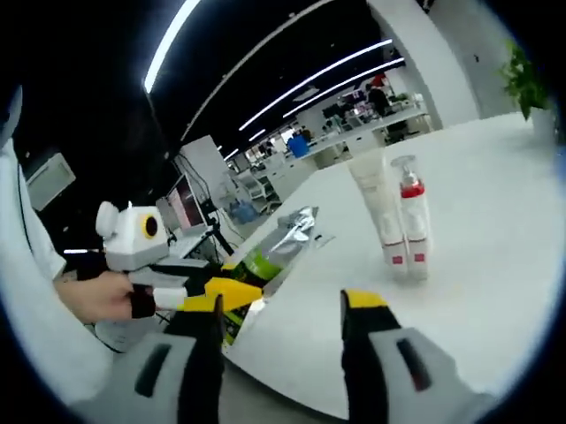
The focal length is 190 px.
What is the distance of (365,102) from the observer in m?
3.79

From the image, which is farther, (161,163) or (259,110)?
(259,110)

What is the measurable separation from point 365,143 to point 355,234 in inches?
83.08

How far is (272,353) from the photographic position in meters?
0.23

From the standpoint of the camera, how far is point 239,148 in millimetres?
5551

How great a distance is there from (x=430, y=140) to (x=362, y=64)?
17.756ft

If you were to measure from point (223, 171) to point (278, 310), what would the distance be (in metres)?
4.84

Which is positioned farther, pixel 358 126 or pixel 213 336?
pixel 358 126

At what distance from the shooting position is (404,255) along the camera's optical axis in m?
0.20

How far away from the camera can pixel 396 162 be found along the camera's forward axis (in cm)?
21.3

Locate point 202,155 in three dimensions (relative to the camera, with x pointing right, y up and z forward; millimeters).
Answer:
(-2084, 1466, 4477)

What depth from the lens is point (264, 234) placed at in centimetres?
72.1

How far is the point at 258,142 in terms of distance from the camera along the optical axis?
5.52 m

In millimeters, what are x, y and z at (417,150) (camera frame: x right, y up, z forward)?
(598, 265, 619)

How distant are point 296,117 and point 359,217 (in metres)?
5.79

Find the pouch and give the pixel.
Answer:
(281, 246)

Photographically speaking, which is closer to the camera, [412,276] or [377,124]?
[412,276]

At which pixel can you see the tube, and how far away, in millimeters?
(377, 208), 244 millimeters

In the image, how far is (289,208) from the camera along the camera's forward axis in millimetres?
850
